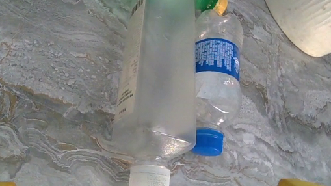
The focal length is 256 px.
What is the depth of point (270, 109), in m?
0.36
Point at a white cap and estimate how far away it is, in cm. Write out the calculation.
Position in the image: (149, 178)
Opposite edges: (129, 178), (169, 181)
Size in the image = sqrt((169 - 129)^2 + (181 - 178)^2) = 40 px
True size: about 2.9 cm
Distance = focal length * true size / size in the image = 256 * 2.9 / 40 = 18.6 cm
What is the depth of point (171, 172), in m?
0.24
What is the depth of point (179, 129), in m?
0.19
